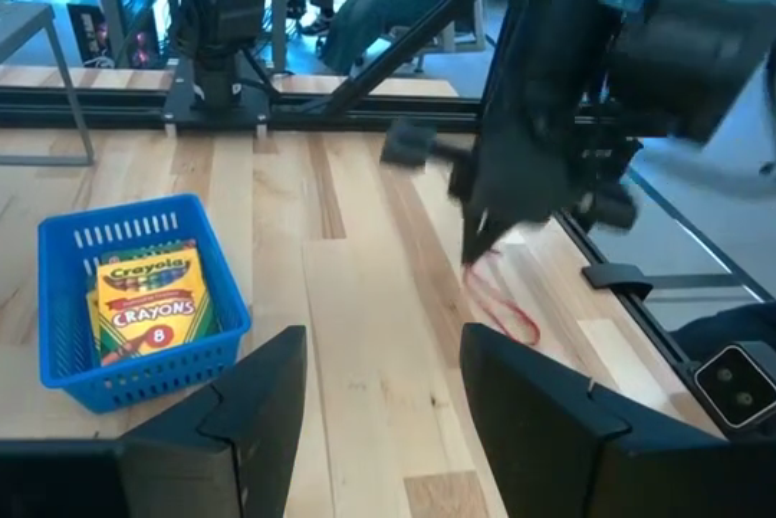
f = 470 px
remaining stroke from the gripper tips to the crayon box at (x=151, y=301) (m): 0.192
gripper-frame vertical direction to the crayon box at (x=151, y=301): down
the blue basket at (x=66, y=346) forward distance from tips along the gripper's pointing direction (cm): 15.3
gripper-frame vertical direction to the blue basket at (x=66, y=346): down
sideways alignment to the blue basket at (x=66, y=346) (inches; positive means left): 7.2
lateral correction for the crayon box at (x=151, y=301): left
